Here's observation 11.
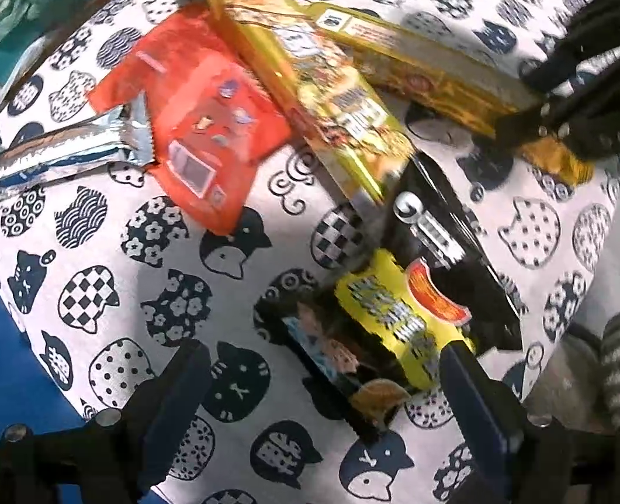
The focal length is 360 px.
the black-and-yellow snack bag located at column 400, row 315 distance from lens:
13.2 cm
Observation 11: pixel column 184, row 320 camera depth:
17.9 cm
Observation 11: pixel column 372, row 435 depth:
15.7 cm
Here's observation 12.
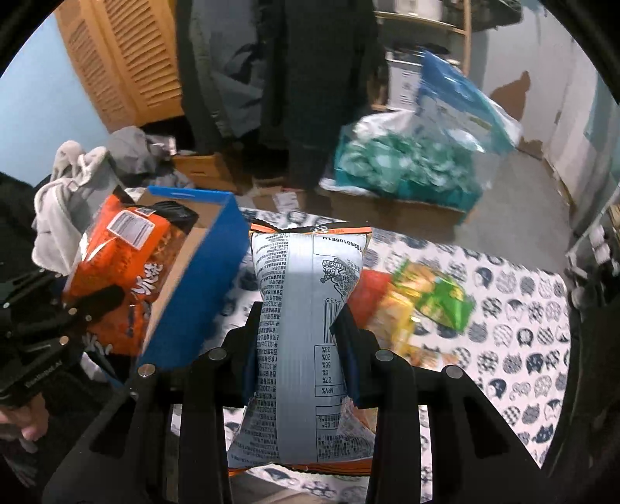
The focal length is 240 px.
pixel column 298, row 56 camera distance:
34.3 cm
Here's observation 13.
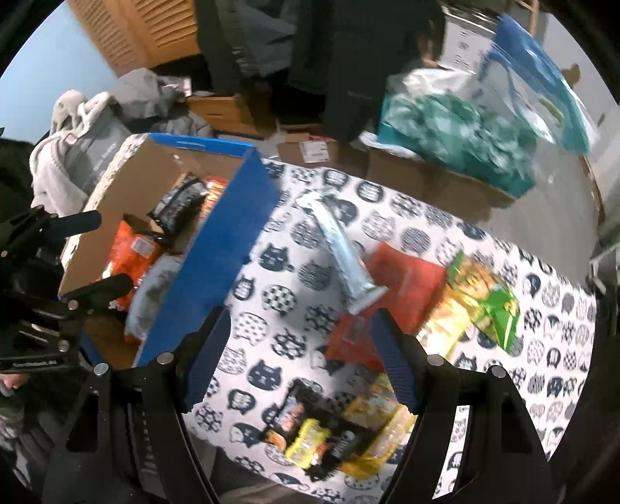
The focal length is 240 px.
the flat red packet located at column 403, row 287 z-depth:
24.2 cm
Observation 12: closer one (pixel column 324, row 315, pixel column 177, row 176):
Pixel column 324, row 315
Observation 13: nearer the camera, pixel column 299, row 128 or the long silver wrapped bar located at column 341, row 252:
The long silver wrapped bar located at column 341, row 252
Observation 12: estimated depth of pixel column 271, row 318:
10.2 cm
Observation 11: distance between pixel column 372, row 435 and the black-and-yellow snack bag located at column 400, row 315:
7.0 cm
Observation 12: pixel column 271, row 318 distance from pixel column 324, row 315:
2.3 cm
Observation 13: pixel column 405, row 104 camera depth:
37.4 cm
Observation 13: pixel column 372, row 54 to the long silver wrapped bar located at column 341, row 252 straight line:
31.3 cm
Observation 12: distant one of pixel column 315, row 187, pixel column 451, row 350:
Pixel column 315, row 187
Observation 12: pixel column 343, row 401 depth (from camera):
7.7 cm
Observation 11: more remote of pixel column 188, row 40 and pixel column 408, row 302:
Pixel column 188, row 40
